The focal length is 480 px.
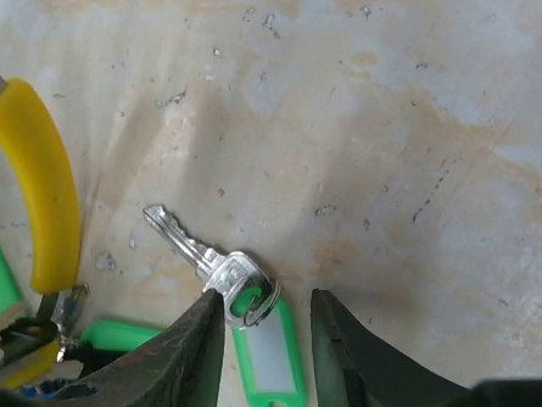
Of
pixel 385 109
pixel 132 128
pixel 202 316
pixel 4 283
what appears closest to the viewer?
pixel 202 316

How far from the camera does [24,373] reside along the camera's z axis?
0.158 meters

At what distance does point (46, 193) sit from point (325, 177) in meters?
0.091

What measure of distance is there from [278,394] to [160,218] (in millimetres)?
72

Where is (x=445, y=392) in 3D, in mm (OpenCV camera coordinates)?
(26, 28, 68)

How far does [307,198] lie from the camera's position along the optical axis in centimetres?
14.8

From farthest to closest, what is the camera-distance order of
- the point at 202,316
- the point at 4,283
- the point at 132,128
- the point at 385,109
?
the point at 4,283
the point at 132,128
the point at 385,109
the point at 202,316

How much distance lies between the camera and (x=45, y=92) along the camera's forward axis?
175 mm

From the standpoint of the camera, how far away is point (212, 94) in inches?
6.06

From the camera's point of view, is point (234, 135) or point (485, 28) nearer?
point (485, 28)

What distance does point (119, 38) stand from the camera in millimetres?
162

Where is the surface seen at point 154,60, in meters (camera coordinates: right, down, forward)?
(-0.038, -0.046, 0.159)

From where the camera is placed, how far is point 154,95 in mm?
161

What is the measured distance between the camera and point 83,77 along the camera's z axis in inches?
6.64

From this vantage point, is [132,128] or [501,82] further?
[132,128]

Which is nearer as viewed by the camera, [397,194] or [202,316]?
[202,316]

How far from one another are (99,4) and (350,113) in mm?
92

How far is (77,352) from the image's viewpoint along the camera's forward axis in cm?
17.6

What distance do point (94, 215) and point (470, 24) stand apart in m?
0.137

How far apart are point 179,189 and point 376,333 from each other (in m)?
0.080

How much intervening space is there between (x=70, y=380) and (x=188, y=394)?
0.112 meters

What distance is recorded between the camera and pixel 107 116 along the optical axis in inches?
6.59

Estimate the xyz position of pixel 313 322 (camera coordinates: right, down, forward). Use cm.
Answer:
(1.2, 3.2, 12.8)
